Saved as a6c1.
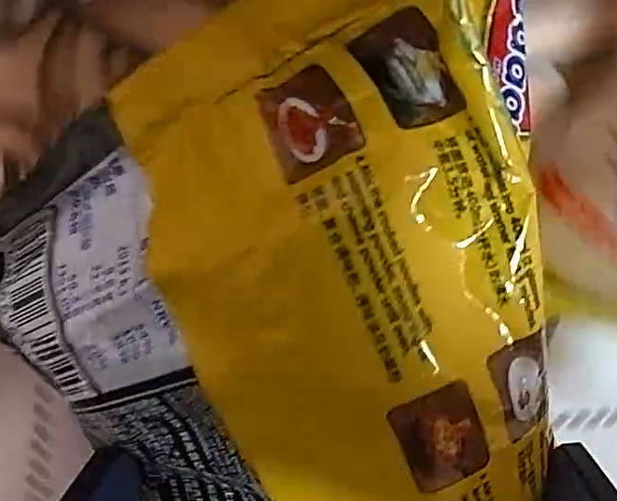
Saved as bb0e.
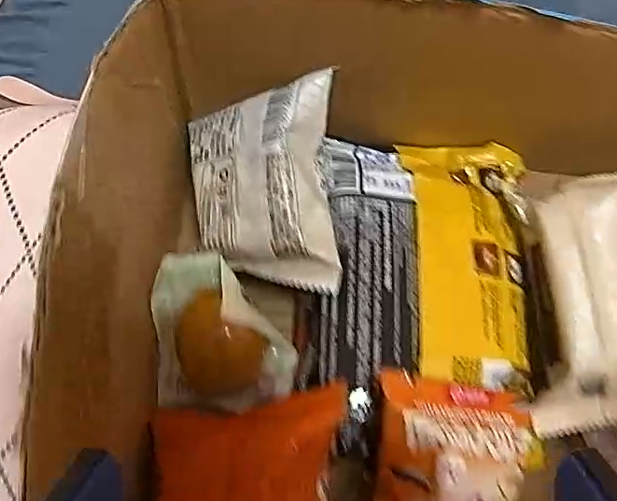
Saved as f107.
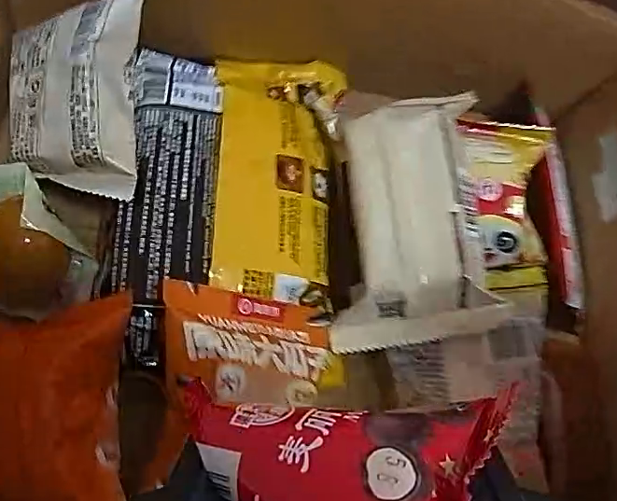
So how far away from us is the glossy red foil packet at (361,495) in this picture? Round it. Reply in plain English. In this image, the depth of the glossy red foil packet at (361,495) is roughly 0.09 m.
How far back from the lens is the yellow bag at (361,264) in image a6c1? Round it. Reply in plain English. From the lens, the yellow bag at (361,264) in image a6c1 is about 0.07 m away.
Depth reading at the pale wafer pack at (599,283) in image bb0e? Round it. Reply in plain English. The camera depth at the pale wafer pack at (599,283) in image bb0e is 0.22 m.
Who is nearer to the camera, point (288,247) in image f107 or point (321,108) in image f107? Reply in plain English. Depth-wise, of point (288,247) in image f107 and point (321,108) in image f107, the nearer is point (288,247) in image f107.
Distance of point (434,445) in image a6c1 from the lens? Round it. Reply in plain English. Relative to the camera, point (434,445) in image a6c1 sits at a depth of 0.08 m.
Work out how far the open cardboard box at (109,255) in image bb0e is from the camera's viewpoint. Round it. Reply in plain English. The distance between the camera and the open cardboard box at (109,255) in image bb0e comes out to 0.19 m.
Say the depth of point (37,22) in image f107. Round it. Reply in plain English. Looking through the camera, point (37,22) in image f107 is about 0.23 m away.
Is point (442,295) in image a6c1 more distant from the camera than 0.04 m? Yes
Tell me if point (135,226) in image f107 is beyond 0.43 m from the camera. No
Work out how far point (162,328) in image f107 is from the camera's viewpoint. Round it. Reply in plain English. The camera is separated from point (162,328) in image f107 by 0.21 m.
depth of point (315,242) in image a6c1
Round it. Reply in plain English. The camera is separated from point (315,242) in image a6c1 by 0.07 m.
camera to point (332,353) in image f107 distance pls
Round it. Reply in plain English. The camera is separated from point (332,353) in image f107 by 0.25 m.
